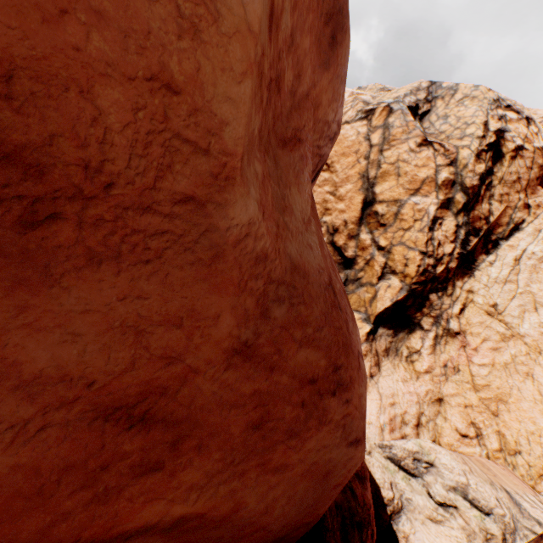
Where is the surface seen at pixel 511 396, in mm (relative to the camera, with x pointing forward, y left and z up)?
(16500, -14566, -7605)

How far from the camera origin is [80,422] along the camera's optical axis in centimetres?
128

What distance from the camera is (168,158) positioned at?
46.8 inches

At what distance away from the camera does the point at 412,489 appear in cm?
1307

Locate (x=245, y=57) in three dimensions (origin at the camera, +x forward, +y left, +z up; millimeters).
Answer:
(1269, 121, 1001)

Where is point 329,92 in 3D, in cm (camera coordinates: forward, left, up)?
(299, -64, 197)

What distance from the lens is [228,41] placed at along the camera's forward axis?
1.19 meters

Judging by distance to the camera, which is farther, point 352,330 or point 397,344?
point 397,344

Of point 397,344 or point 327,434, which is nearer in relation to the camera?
point 327,434

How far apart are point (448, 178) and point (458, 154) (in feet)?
4.95

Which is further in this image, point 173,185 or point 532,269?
point 532,269

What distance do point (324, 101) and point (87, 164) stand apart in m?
2.76

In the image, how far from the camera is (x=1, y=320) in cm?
101

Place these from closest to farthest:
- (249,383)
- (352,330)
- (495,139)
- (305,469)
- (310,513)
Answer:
1. (249,383)
2. (305,469)
3. (310,513)
4. (352,330)
5. (495,139)

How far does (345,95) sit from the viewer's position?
2184 cm

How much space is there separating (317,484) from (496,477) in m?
16.7

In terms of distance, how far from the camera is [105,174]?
106 cm

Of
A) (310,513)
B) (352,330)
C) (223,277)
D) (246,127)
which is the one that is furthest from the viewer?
(352,330)

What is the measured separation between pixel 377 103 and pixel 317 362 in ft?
74.3

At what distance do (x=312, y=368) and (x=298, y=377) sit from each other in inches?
7.7

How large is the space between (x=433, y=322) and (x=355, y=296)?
5.25 meters

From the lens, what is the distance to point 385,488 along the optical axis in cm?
1273

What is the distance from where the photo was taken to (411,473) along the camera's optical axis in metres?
13.4
